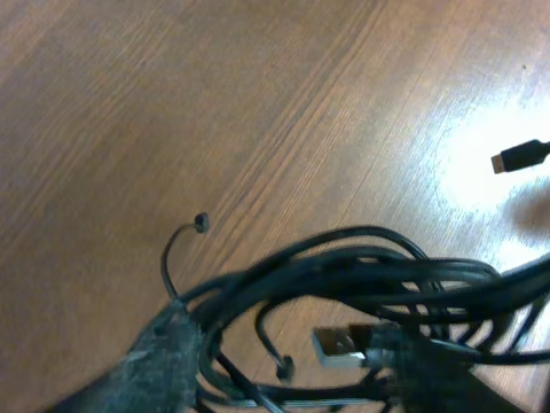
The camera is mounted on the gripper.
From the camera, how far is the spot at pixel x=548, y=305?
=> 346 millimeters.
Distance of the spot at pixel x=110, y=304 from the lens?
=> 324 millimeters.
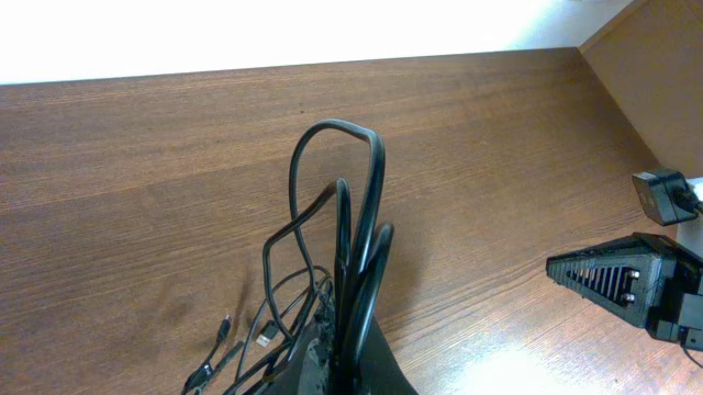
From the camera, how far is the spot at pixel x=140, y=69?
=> 431 millimeters.
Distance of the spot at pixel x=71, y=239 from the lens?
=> 341 millimeters.
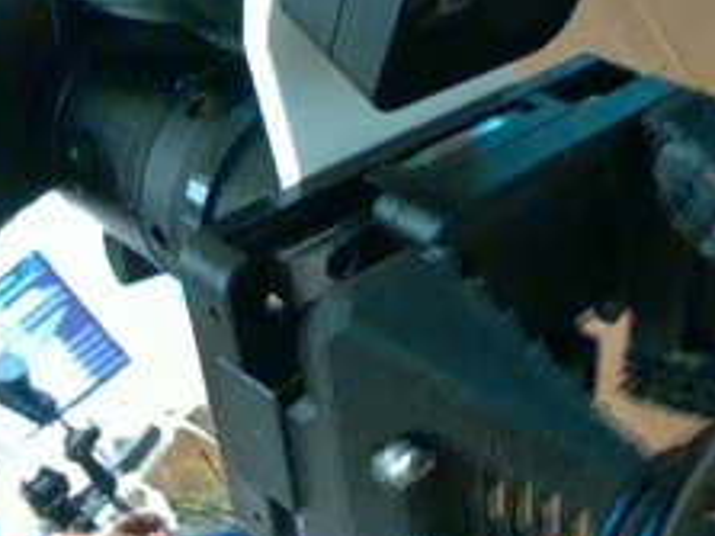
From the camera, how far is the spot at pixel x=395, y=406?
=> 146 millimeters.
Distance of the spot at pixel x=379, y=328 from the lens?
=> 145 millimeters.
